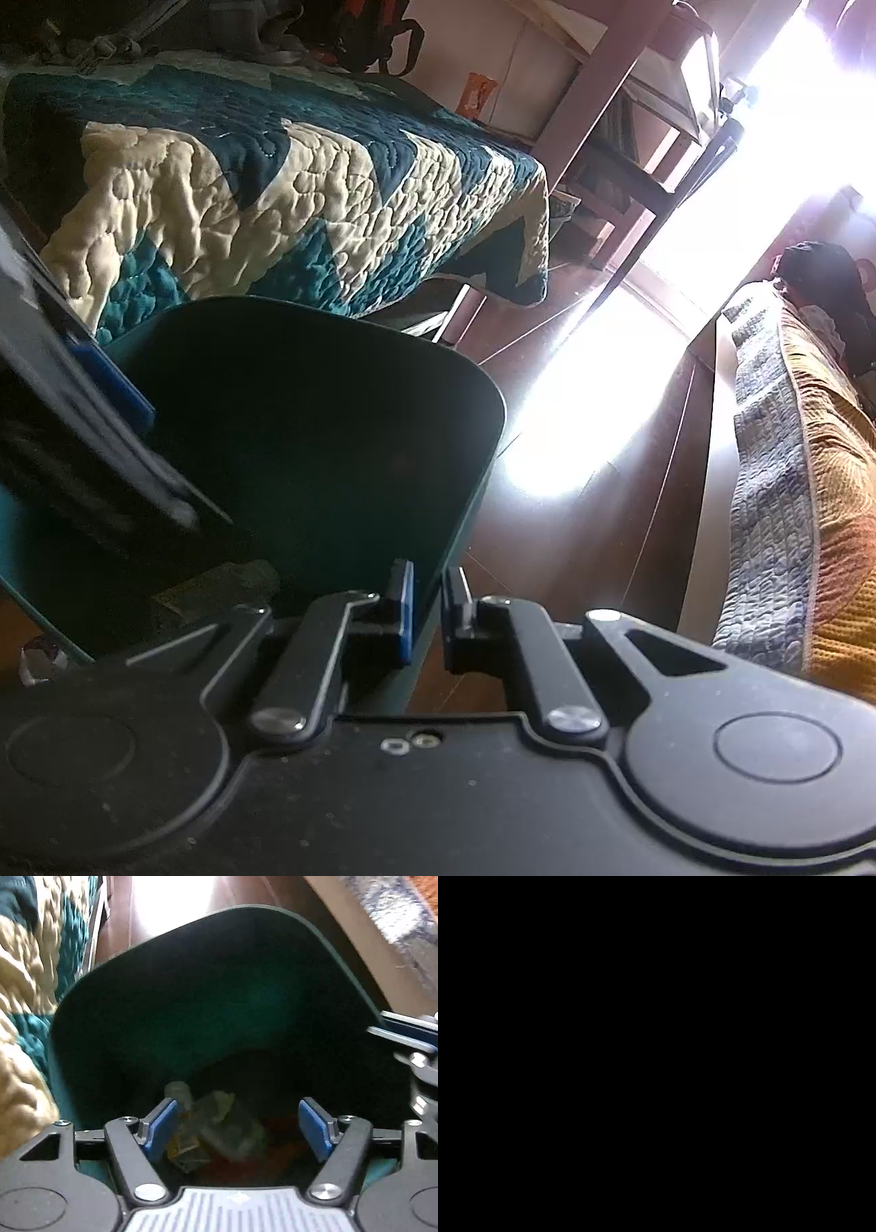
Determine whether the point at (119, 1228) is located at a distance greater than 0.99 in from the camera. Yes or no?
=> Yes.
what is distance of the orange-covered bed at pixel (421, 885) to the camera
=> ~11.8 in.
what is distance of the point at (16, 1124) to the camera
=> ~4.4 in.
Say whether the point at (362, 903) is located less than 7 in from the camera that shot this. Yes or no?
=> No.
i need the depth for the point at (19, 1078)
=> ~4.7 in.
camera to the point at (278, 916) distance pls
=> ~8.2 in.
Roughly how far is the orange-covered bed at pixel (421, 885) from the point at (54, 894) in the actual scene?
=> ~17.4 in.
